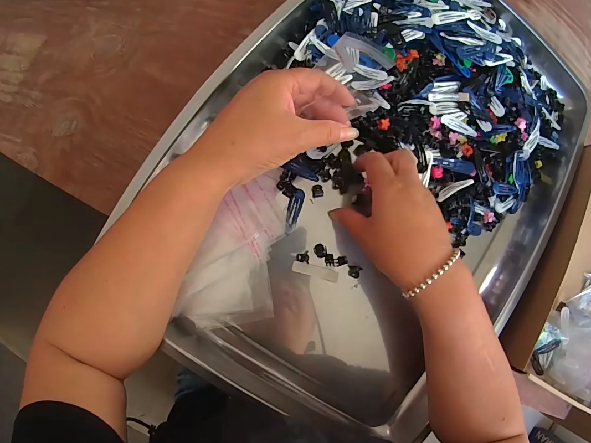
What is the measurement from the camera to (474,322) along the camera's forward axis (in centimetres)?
23.7

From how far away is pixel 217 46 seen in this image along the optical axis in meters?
0.34

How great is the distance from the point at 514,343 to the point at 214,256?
0.33 metres

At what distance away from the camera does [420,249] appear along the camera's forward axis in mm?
246

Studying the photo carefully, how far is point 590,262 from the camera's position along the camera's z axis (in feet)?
1.22

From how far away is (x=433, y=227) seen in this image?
0.840 ft

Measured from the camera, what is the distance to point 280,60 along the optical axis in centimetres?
33.3

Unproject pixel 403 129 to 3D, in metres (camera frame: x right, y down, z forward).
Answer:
(0.110, -0.097, 0.332)

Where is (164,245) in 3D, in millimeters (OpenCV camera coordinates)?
(-92, 15, 227)

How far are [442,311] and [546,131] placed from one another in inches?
12.56

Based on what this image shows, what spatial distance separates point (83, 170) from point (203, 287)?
0.19 m

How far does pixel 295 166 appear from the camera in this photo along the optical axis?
0.33 m

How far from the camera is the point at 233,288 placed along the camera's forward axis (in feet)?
1.04

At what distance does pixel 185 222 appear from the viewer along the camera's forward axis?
23.3 centimetres

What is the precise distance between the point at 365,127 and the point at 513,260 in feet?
0.78

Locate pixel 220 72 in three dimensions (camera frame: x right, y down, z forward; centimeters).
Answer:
(-6.9, -13.9, 28.9)
